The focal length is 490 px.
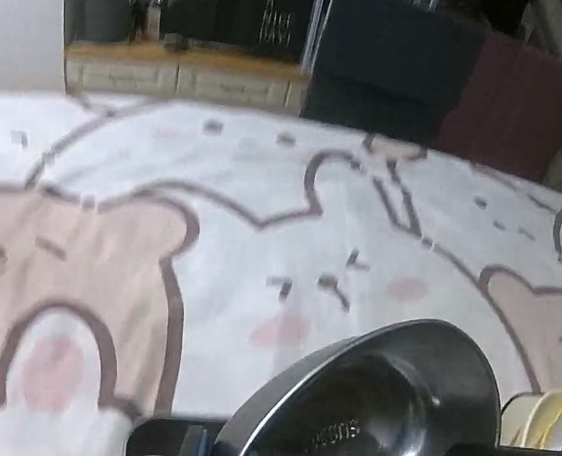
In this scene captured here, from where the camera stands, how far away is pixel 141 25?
206.6 centimetres

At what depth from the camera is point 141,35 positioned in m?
2.076

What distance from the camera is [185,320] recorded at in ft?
1.176

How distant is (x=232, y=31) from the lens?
203.0 centimetres

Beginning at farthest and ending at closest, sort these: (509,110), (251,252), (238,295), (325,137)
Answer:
(509,110) → (325,137) → (251,252) → (238,295)

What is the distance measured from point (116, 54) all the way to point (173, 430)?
203.0cm

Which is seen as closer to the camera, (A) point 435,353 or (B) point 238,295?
(A) point 435,353

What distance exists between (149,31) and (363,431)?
222.3 cm

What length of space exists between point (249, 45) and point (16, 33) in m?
1.022

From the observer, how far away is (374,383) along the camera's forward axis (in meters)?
0.173

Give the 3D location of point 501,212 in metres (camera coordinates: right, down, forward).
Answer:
(0.289, -0.031, 0.602)

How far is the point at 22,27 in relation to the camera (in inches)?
71.71

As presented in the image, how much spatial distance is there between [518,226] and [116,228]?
483 millimetres

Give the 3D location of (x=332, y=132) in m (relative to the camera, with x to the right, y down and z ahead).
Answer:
(0.068, -0.125, 0.632)

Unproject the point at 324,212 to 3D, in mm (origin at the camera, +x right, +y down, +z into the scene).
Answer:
(44, -16, 499)

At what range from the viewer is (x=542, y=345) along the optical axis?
0.435m

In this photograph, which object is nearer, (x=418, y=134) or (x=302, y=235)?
(x=302, y=235)

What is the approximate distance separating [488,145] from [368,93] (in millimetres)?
1086

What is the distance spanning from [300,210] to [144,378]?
0.242 m

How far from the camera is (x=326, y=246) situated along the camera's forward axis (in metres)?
0.460

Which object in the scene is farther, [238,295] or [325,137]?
[325,137]

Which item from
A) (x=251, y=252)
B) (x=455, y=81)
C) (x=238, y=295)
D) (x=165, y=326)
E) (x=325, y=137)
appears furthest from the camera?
(x=455, y=81)

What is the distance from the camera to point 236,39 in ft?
6.743
